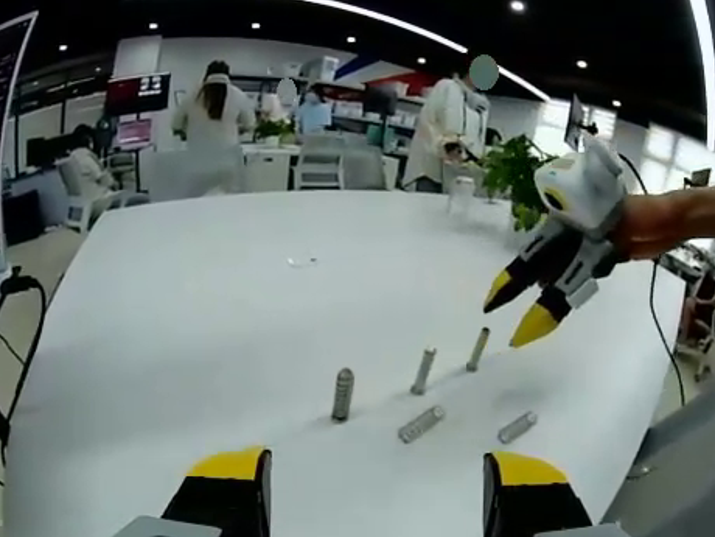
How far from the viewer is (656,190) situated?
3379 mm

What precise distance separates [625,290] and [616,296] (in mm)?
130

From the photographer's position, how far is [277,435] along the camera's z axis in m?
0.25

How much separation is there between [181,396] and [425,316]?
0.34m

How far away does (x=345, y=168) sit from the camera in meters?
2.76

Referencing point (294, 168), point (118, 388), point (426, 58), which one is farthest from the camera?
point (426, 58)

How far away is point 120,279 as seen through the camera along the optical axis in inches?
18.15

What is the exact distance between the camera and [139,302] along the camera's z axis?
40.8 centimetres

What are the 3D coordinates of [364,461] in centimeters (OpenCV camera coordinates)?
(0.3, 15.9, 24.0)

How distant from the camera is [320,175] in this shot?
3007 mm

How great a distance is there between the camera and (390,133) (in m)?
4.27

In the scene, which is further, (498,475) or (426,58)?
(426,58)

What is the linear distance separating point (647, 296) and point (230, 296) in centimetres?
112.3

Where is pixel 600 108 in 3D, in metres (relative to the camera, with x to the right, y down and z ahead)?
(4.128, -2.990, 4.099)

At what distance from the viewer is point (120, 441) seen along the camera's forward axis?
0.21m

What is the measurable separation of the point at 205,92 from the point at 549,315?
98.93 inches

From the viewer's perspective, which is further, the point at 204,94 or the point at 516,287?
the point at 204,94

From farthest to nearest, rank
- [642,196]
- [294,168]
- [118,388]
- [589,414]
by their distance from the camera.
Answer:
[294,168], [589,414], [118,388], [642,196]

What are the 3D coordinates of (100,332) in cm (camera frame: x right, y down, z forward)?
(-34.4, 7.1, 33.3)

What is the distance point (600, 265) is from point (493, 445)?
0.20m

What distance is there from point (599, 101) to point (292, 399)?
20.933 ft

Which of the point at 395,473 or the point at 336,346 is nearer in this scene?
the point at 395,473

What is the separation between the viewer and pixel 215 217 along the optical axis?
2.634 feet
